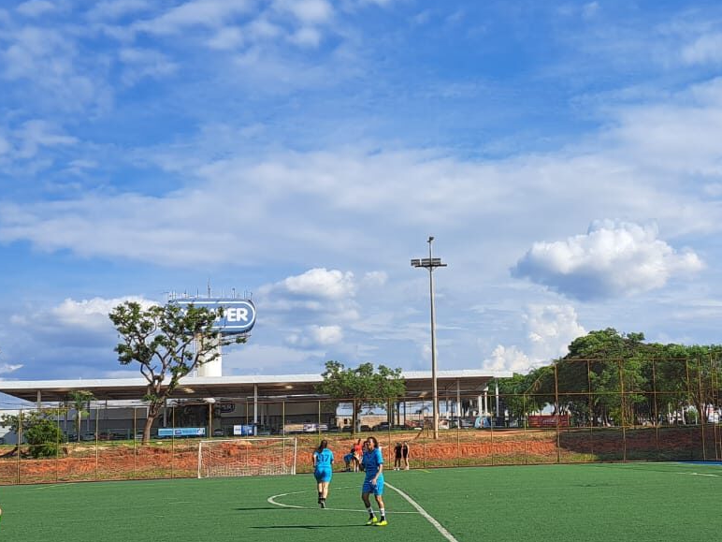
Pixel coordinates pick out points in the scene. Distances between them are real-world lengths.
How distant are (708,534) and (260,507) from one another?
11.3 m

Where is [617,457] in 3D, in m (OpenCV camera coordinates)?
(13.38, 9.74, 48.53)

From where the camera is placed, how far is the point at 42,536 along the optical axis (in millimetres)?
17742

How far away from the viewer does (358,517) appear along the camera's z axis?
20.0 m

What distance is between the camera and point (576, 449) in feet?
166

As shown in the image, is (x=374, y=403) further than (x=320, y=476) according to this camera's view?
Yes

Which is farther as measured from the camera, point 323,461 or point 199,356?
point 199,356

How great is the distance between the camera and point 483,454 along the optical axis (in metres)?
51.0

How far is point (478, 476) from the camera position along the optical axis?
35859mm

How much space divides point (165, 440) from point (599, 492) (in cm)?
4563

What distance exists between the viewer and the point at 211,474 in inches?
1723

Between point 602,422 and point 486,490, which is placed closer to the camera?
point 486,490

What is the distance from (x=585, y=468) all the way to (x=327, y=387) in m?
35.2

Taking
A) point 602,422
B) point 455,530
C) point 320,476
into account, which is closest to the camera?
point 455,530

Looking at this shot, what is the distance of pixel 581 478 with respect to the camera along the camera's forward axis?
107 ft

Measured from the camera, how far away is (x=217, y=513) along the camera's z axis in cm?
2158

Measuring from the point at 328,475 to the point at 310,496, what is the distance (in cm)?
516

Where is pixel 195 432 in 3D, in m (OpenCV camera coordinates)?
(-14.08, 13.73, 78.19)

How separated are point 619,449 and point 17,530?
3708 centimetres

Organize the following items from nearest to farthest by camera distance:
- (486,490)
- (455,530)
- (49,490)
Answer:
(455,530) < (486,490) < (49,490)

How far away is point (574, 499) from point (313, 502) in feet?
22.2

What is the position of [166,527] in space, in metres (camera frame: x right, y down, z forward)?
(-4.01, 5.28, 18.78)

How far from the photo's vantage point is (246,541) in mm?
16036
